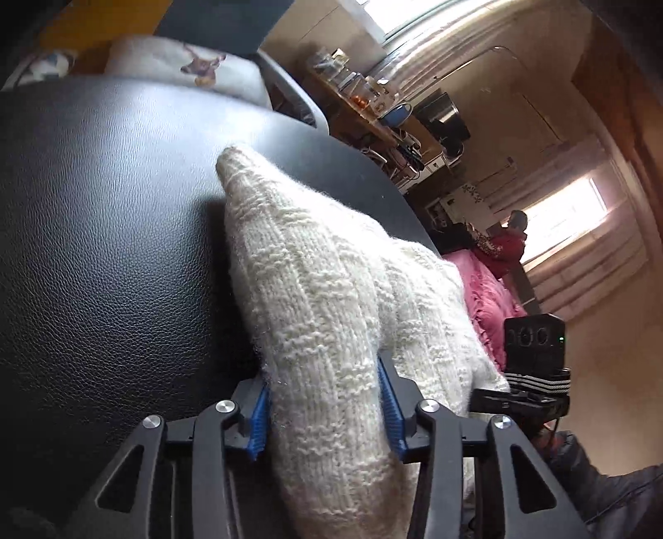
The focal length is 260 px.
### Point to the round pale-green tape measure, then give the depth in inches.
No round pale-green tape measure in view.

